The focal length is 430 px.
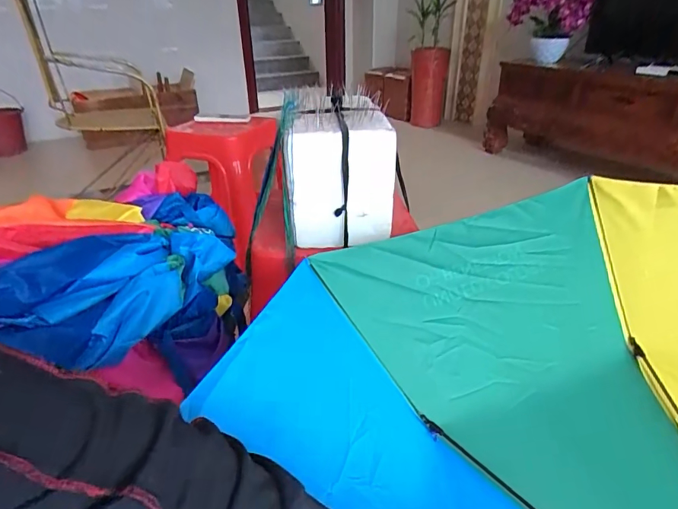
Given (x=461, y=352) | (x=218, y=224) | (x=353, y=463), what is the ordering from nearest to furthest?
1. (x=353, y=463)
2. (x=461, y=352)
3. (x=218, y=224)

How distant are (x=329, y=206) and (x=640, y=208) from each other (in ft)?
1.288

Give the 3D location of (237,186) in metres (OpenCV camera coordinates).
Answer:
(-0.316, -0.212, 1.339)

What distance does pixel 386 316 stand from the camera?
0.472 meters

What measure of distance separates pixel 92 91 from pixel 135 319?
2163mm

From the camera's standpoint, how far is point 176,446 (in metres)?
0.261

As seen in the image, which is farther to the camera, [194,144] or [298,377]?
[194,144]

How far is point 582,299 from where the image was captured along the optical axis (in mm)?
504

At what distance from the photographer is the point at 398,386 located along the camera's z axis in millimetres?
451

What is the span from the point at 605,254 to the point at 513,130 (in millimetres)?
1764

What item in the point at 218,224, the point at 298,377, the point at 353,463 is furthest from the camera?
the point at 218,224

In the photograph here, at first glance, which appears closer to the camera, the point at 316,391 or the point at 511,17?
the point at 316,391

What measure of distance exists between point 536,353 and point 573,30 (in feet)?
6.793

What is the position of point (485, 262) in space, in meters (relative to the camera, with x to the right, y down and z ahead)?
(0.170, 0.010, 0.503)

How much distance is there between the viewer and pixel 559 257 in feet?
1.706

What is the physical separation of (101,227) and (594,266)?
709 mm

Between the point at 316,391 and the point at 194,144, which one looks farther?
the point at 194,144

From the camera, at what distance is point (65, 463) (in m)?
0.221

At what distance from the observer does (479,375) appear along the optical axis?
462mm

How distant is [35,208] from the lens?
71.3 cm

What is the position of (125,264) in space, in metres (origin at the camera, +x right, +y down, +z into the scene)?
(-0.297, 0.014, 0.598)

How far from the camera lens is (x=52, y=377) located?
24.3 centimetres

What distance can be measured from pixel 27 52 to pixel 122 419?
256.0 centimetres
